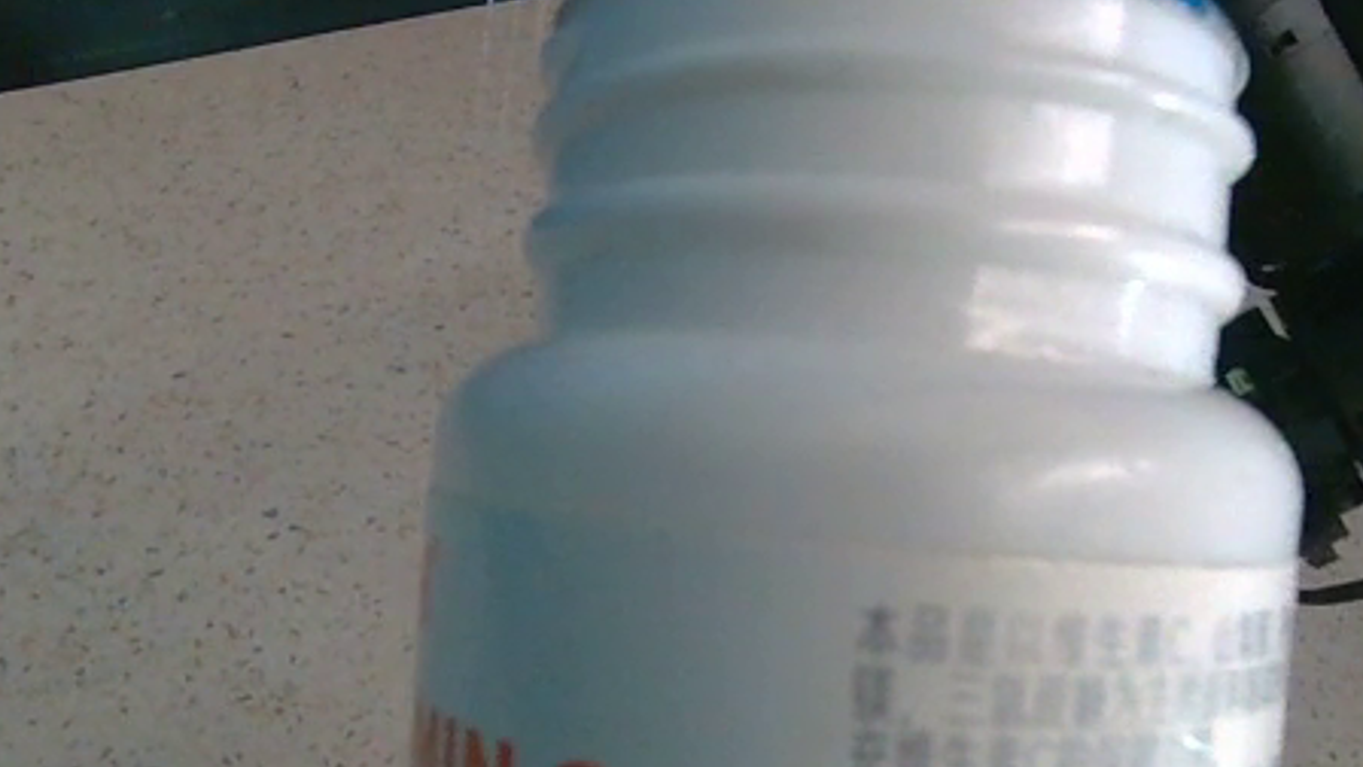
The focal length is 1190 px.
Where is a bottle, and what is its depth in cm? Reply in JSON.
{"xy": [868, 500], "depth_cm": 4.8}
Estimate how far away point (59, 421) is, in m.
0.372
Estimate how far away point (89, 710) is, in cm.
31.0
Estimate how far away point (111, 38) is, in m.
0.497
